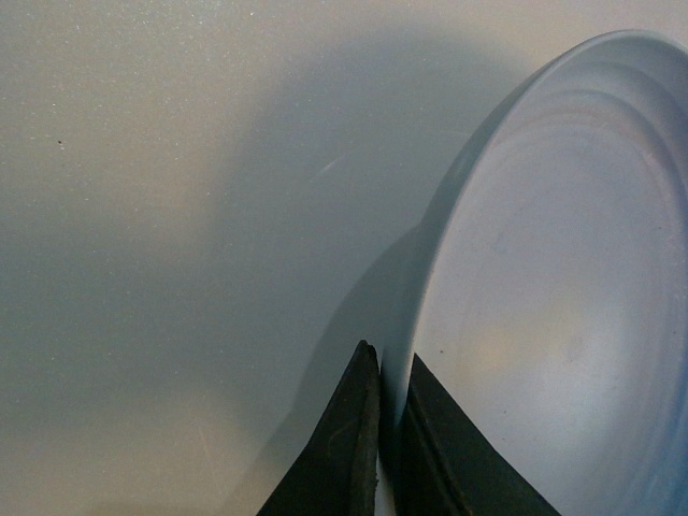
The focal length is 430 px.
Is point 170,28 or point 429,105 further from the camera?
point 429,105

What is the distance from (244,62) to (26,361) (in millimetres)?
106

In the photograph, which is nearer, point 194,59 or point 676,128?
point 194,59

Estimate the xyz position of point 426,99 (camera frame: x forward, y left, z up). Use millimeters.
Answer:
(162, -32, 63)

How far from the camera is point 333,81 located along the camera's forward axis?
0.147m

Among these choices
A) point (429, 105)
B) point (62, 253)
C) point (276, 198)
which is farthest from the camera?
point (429, 105)

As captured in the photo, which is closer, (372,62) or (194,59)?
(194,59)

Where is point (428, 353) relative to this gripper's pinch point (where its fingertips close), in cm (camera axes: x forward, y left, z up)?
(1.5, -1.4, -0.3)

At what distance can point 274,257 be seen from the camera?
0.136m

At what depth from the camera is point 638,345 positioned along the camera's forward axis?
17.4cm

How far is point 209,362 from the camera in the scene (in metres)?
0.129

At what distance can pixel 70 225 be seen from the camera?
0.380ft

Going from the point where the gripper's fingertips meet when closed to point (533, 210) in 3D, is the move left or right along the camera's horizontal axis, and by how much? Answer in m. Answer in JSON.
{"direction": "right", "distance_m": 0.051}

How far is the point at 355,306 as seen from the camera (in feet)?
0.476

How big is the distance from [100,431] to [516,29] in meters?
0.216

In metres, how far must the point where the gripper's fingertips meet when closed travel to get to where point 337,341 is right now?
0.043

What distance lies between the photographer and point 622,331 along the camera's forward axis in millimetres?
167

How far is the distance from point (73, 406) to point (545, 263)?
0.147m

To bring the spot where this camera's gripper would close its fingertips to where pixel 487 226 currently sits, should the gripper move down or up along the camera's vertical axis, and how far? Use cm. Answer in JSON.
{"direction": "up", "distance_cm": 3.2}

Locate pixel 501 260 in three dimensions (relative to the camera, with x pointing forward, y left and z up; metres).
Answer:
(0.129, -0.048, 0.001)

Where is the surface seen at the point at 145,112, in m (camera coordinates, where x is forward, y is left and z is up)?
(0.123, 0.057, 0.044)

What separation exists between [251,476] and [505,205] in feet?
0.375

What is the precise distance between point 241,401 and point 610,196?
0.477 ft

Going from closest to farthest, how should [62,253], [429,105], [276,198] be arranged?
[62,253] → [276,198] → [429,105]

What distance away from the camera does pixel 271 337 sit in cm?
13.6

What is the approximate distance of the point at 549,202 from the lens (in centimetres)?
13.8

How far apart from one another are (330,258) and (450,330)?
1.80 inches
